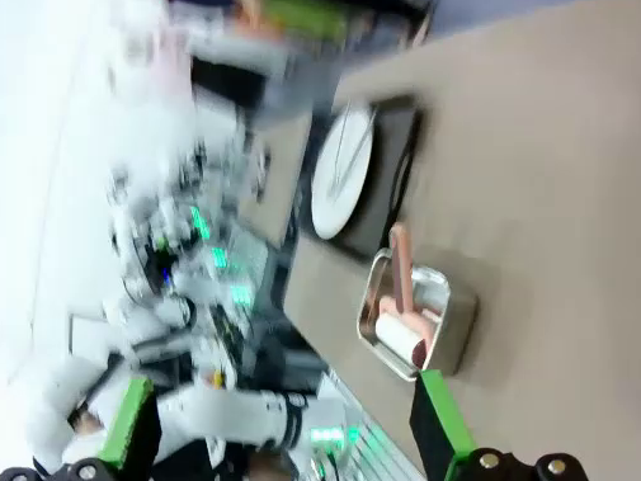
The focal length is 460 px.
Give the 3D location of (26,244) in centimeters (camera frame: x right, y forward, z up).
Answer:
(-294.0, 396.8, -0.6)

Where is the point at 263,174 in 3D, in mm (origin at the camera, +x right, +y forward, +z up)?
(-312, 2512, 365)

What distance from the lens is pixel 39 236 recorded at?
4015mm

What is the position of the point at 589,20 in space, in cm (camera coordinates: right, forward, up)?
(29.8, 40.8, 24.4)

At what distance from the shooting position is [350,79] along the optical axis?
1.028 m

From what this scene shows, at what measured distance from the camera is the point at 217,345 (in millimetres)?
2434

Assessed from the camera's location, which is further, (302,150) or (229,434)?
(302,150)

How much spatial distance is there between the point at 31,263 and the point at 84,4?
2.691 meters

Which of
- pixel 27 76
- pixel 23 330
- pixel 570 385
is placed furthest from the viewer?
pixel 23 330

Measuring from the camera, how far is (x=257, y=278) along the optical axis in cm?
211.1

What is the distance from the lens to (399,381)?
61.7 centimetres

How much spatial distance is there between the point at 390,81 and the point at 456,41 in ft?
0.653

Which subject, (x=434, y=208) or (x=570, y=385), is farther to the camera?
(x=434, y=208)

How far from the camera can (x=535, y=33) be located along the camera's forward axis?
492 mm

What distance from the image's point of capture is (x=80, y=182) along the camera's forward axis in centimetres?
410.2

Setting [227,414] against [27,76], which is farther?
[27,76]

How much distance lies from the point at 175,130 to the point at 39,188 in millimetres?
1497

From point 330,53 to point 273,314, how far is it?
2.918m

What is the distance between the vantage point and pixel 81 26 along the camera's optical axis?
3.824 metres

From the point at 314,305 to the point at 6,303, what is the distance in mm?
4426

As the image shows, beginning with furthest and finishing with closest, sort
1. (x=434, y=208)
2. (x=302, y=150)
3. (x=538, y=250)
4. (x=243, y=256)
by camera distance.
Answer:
(x=243, y=256)
(x=302, y=150)
(x=434, y=208)
(x=538, y=250)

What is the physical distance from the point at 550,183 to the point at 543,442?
0.260m

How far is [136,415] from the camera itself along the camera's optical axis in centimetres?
11.7
